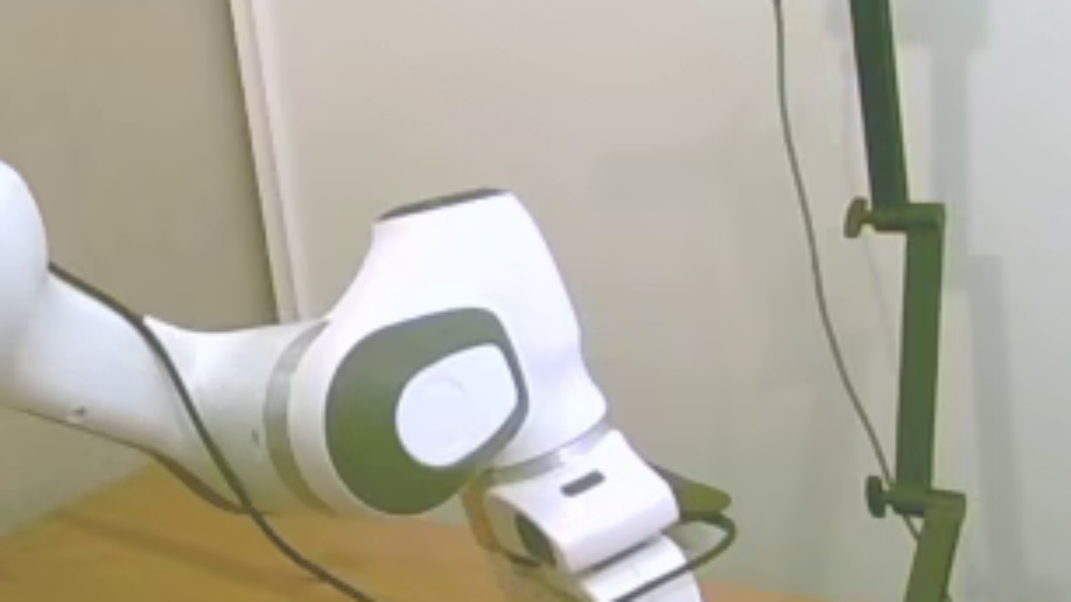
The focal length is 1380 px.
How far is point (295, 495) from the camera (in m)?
0.639
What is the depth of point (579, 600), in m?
0.688
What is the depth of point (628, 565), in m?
0.632
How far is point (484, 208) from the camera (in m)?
0.652
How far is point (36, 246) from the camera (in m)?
0.510
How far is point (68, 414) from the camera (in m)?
0.633
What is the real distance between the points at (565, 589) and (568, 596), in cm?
0.8
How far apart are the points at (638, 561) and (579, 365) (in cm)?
10.1
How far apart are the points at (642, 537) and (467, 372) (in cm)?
11.3
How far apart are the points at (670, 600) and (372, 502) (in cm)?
14.6
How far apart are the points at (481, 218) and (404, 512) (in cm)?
14.3
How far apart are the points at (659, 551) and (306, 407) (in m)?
0.178
